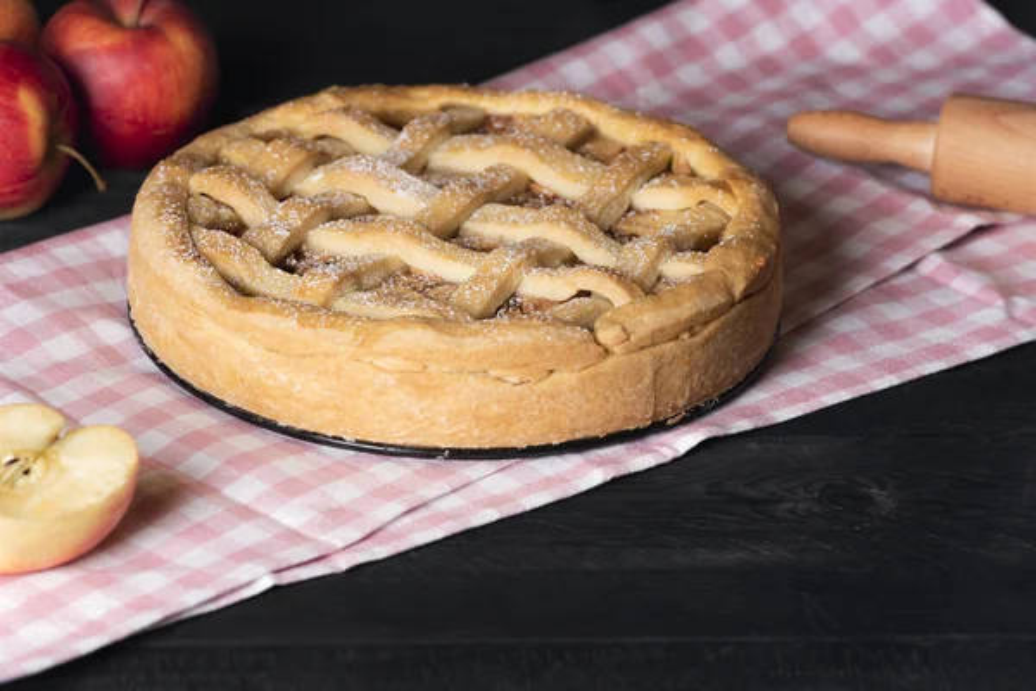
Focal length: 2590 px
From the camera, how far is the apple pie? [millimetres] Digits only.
920

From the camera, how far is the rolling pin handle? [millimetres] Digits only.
1097

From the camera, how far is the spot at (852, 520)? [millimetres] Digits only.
880

